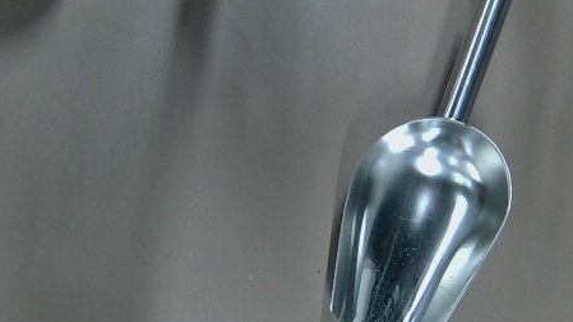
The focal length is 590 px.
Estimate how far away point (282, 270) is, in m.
0.391
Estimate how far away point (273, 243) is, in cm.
39.2
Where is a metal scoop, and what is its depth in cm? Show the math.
Location: (426, 207)
Opposite edges: (391, 131), (511, 191)
Span in the image = √((511 − 391)² + (191 − 131)²) = 134 px
Actual span ≈ 8.0 cm
Distance from the camera = focal length × actual span ÷ span in the image = 590 × 8.0 ÷ 134 = 35.2 cm
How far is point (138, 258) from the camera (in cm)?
39.0
